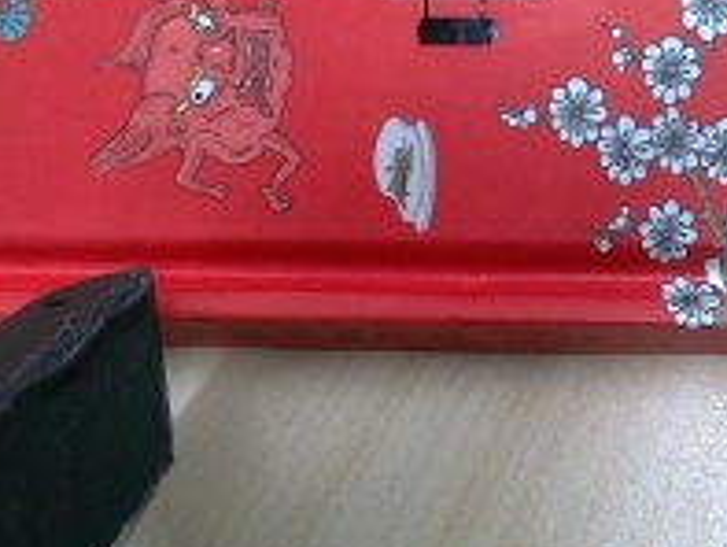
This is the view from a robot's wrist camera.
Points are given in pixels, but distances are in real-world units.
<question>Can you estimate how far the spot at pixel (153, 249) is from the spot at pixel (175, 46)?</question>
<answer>2.2 cm</answer>
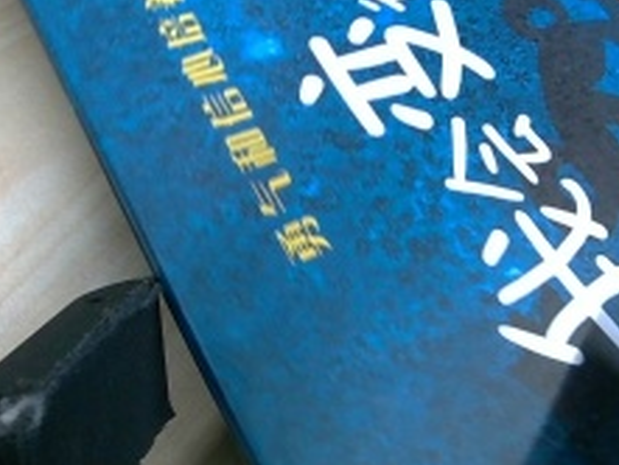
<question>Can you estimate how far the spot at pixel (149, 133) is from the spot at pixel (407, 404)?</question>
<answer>6.2 cm</answer>
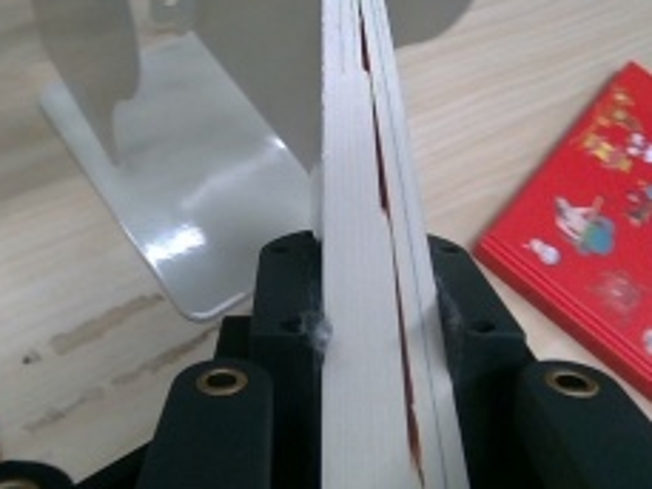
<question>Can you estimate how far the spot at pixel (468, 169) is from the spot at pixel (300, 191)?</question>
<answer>8.9 cm</answer>
